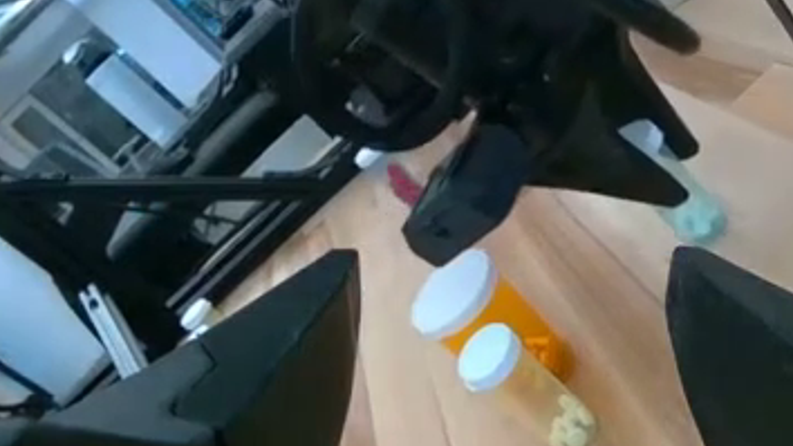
What's the horizontal offset of the white cap at pixel [458, 287] from the tool tip in this view? -> left by 0.3 inches
How far forward must the end effector still travel before its fingertips draw level with the white cap at pixel [458, 287]? -> 6.9 inches
